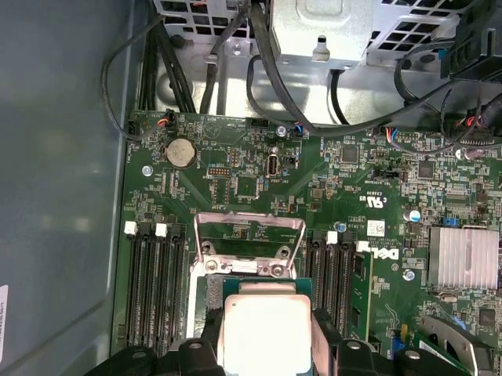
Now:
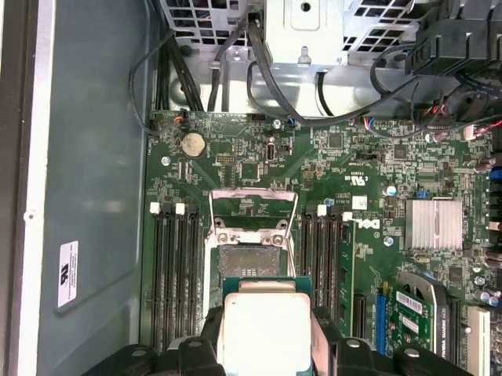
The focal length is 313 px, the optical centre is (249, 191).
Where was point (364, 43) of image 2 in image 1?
[388, 39]
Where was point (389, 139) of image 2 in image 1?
[413, 153]
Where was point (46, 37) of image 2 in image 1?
out of view
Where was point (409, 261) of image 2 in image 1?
[432, 299]
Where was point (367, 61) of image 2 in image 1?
[389, 61]
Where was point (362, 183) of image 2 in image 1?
[380, 205]
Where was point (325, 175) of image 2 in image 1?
[337, 195]
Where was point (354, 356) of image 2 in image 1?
on the gripper
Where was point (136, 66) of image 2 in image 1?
[111, 57]
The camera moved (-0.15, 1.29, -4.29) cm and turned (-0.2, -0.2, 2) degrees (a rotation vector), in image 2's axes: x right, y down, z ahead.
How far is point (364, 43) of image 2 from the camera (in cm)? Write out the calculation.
Same point in image 1: (388, 39)
Lens distortion: small
Corrected for the turn = (388, 39) rotated by (0.2, 0.2, -2) degrees = (384, 33)
Parallax in x = 384 - 364 = 20 px
Pixels from centre = 384 - 249 = 135 px
Depth = (focal length × move right - pixels from centre × move ahead) / parallax = (313 × (-0.15) - 135 × (-4.29)) / 20 = (-46.95 - (-579.15)) / 20 = 532.2 / 20 = 26.6 cm
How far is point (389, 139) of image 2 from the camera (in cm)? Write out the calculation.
Same point in image 1: (413, 153)
Lens distortion: small
Corrected for the turn = (413, 153) rotated by (0.2, 0.2, -2) degrees = (413, 146)
Parallax in x = 413 - 389 = 24 px
Pixels from centre = 413 - 249 = 164 px
Depth = (focal length × move right - pixels from centre × move ahead) / parallax = (313 × (-0.15) - 164 × (-4.29)) / 24 = (-46.95 - (-703.56)) / 24 = 656.61 / 24 = 27.4 cm
